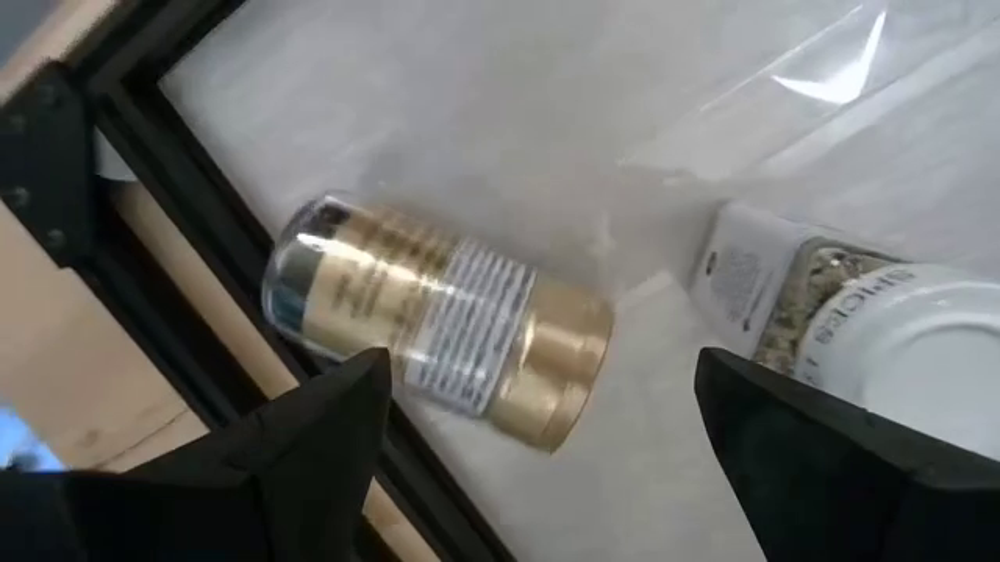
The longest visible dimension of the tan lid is 54 millimeters.
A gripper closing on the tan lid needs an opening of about 27 millimeters.
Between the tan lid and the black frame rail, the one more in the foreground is the tan lid.
